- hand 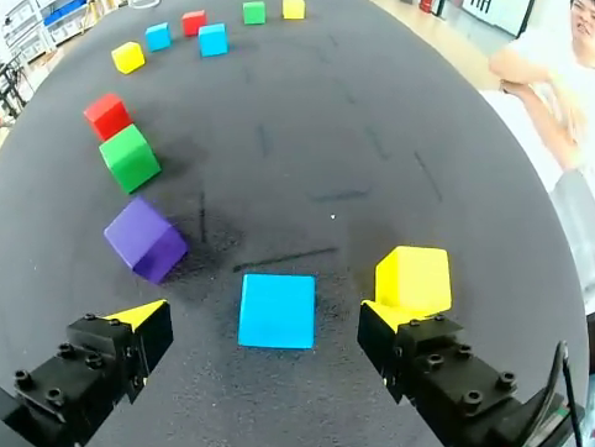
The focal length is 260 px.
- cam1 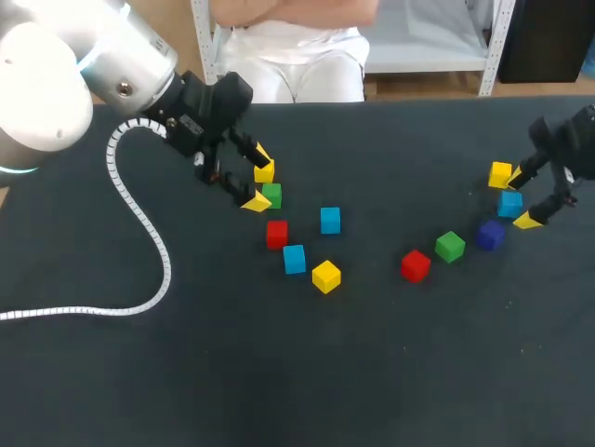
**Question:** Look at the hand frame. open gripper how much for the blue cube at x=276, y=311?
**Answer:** about 3.1 cm

